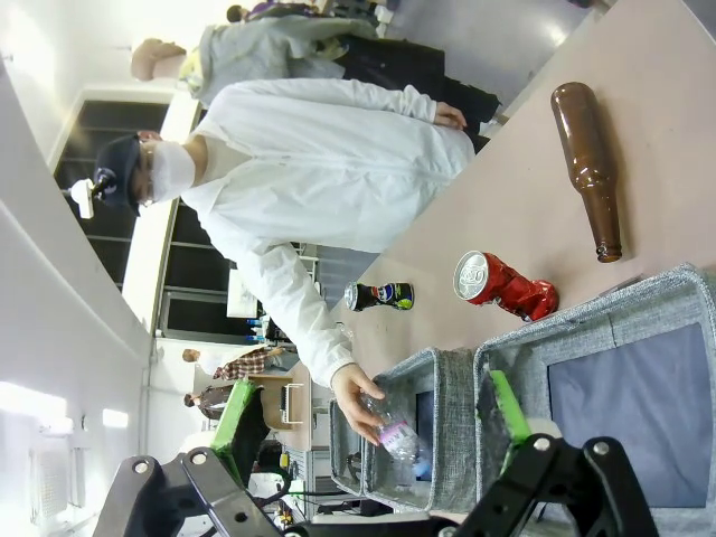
the black can seen at [380, 295] vs the Can basket seen at [582, 337] depth delta (inches)	17.1
the surface at [151, 385] vs the surface at [41, 82] depth delta (inches)	73.8
the surface at [43, 235] vs the surface at [412, 257] depth delta (inches)	55.2
the surface at [462, 222] vs the surface at [603, 484] depth delta (inches)	22.7
viewer distance to the surface at [214, 172] (inches)	32.7
the black can seen at [380, 295] to the Can basket seen at [582, 337] dist (inches)	18.6
range the surface at [43, 235] to the surface at [41, 82] (inches)	100.3
